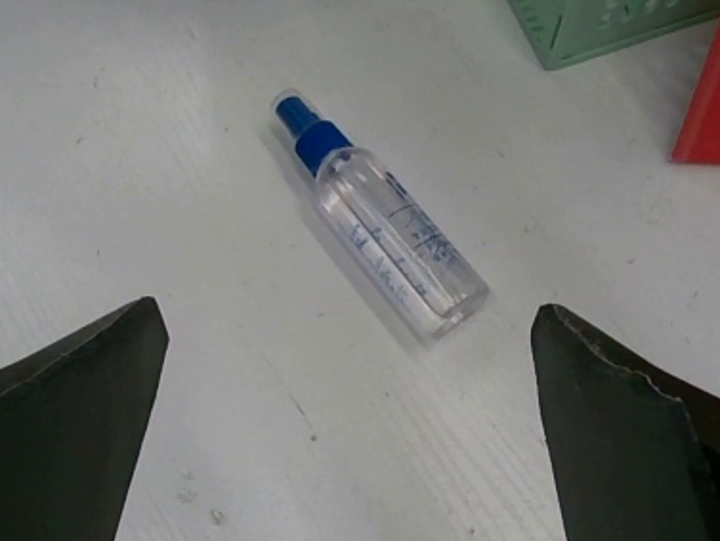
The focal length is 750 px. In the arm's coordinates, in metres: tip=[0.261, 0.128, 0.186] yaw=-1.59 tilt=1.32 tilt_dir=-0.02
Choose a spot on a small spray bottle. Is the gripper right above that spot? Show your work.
Small spray bottle: at (381, 224)
Going straight down, the gripper lands at: (362, 456)
Error right in the picture ≈ 0.007 m
Error up in the picture ≈ 0.096 m
Picture right, in the arm's axes = (cos(yaw), sin(yaw)) = (cos(-1.59), sin(-1.59)) = (-0.019, -1.000)
Picture up, in the arm's axes = (-sin(yaw), cos(yaw)) = (1.000, -0.019)
Move = error right × picture right + error up × picture up = 0.007 × (-0.019, -1.000) + 0.096 × (1.000, -0.019) = (0.096, -0.009) m
Goal = tip + move = (0.261, 0.128) + (0.096, -0.009) = (0.357, 0.119) m
Length of the move = √(0.096² + (-0.009)²) = 0.096 m
Lined up (within 0.02 m)? 0.096 ≥ 0.02, so no
